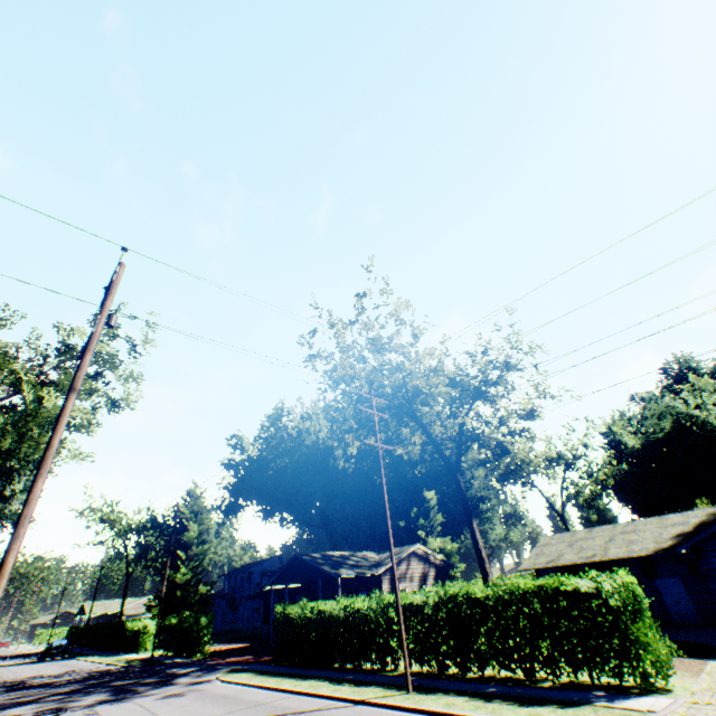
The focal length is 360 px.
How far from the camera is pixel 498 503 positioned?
70312mm

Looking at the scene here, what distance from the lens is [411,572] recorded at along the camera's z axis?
34375 millimetres

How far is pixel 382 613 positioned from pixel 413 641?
213 cm

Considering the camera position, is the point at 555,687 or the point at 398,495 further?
the point at 398,495

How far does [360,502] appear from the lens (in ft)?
175

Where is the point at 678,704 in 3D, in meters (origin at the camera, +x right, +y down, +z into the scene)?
(8.09, 8.74, 9.04)

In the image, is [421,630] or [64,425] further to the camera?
[421,630]

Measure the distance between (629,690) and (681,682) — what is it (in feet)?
5.66

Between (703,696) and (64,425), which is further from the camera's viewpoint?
(703,696)

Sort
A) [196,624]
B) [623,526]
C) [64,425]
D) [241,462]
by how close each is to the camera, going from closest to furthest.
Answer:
[64,425] → [623,526] → [196,624] → [241,462]

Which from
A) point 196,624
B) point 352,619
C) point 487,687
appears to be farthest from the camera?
point 196,624

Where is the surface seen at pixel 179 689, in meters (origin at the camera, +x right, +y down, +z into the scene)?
(-8.71, 16.20, 17.48)

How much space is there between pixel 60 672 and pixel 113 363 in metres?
26.9

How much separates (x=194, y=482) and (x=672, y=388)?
8191 cm

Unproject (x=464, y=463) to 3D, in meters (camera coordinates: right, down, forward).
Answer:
(18.90, 18.71, 63.34)

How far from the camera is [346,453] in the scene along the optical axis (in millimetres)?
52469

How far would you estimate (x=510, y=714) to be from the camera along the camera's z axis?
31.1ft

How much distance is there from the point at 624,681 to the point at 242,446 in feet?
237

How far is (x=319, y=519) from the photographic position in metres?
66.6

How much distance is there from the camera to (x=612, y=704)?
9.41m

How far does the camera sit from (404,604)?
16.8m

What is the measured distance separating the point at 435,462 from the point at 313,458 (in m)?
21.3

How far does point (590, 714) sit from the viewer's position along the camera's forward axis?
8922mm
